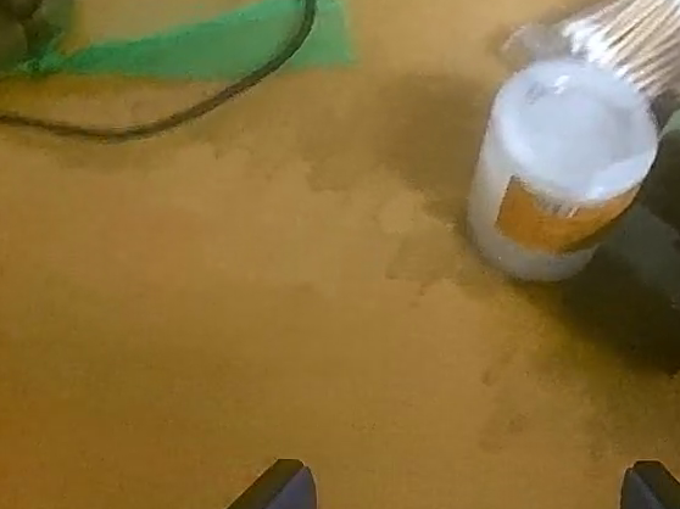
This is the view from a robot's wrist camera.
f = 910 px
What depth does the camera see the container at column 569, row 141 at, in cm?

28.3 centimetres.

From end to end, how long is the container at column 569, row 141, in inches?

3.0 inches.

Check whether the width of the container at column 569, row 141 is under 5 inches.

Yes.

